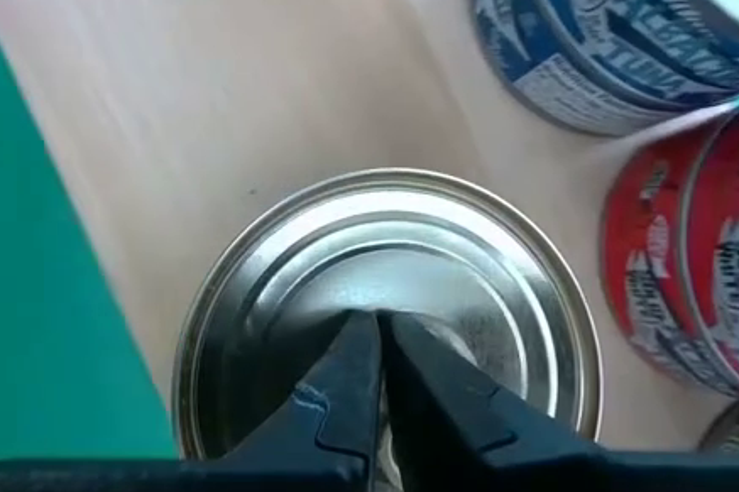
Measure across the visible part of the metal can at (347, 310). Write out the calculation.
Actual span: about 8.3 cm
Opposite edges: (188, 319), (581, 298)
Apparent span = sqrt((581 - 188)^2 + (319 - 298)^2) = 394 px
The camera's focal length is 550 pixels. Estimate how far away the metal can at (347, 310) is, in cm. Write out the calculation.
Depth = focal length * actual span / apparent span = 550 * 8.3 / 394 = 11.6 cm
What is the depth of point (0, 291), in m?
0.140
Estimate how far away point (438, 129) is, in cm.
15.5
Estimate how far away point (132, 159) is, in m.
0.137
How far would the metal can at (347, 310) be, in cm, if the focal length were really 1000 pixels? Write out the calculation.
Depth = focal length * actual span / apparent span = 1000 * 8.3 / 394 = 21.1 cm
